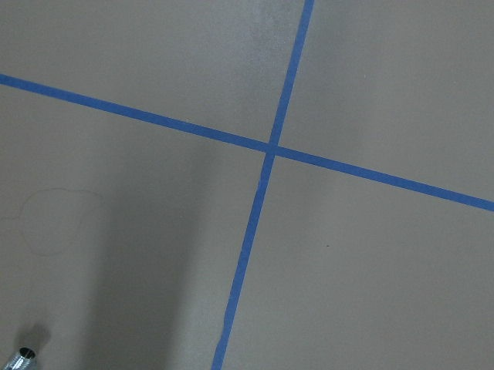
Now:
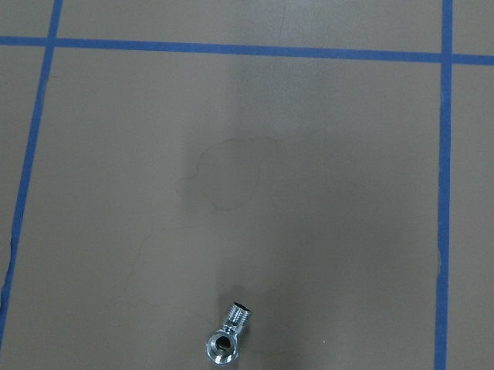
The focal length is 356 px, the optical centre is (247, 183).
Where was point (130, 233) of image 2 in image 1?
out of view
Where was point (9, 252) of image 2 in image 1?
out of view
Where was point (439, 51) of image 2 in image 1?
[267, 141]
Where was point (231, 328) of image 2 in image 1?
out of view
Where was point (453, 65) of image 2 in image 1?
[276, 156]
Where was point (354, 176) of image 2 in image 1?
[166, 242]
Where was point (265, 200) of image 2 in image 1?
[80, 251]
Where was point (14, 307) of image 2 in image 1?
out of view
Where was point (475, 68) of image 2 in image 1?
[293, 163]
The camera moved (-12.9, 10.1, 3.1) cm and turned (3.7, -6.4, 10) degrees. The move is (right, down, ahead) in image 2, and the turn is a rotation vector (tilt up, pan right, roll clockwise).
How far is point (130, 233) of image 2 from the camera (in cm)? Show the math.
In image 1: out of view, so can't triangulate
Estimated depth ≈ 34.6 cm
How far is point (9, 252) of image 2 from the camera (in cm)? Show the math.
In image 1: out of view, so can't triangulate
Estimated depth ≈ 35.3 cm
